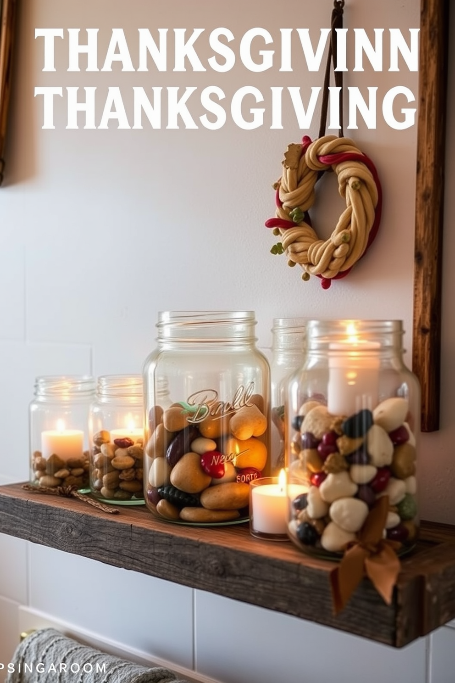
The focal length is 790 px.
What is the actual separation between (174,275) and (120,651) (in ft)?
1.90

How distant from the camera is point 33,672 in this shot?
3.88ft

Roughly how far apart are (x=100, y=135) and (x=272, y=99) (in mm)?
315

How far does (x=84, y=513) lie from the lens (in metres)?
0.92

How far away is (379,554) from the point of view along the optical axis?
673 millimetres

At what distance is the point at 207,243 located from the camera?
108 centimetres

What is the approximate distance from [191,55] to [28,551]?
0.85m

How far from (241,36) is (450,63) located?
1.03 ft

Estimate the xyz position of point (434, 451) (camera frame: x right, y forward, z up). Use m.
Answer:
(0.23, 0.87, -0.12)

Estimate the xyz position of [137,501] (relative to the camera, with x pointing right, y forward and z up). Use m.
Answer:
(-0.11, 0.98, -0.20)

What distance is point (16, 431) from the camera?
1348 millimetres

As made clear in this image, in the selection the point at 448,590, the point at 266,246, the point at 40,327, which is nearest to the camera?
the point at 448,590

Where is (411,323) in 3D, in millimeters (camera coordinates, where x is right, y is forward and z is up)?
(205, 881, 20)

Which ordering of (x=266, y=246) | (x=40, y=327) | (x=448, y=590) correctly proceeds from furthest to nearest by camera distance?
(x=40, y=327), (x=266, y=246), (x=448, y=590)

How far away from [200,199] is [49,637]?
71 cm

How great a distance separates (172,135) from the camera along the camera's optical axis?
1.11m

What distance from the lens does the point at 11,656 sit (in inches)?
55.2

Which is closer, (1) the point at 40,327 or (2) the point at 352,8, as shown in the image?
(2) the point at 352,8

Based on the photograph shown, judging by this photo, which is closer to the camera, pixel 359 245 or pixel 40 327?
pixel 359 245

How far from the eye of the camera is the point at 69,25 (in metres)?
1.24

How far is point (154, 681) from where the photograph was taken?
1031 millimetres

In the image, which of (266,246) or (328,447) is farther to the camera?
(266,246)

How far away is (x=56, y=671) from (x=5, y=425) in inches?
16.7
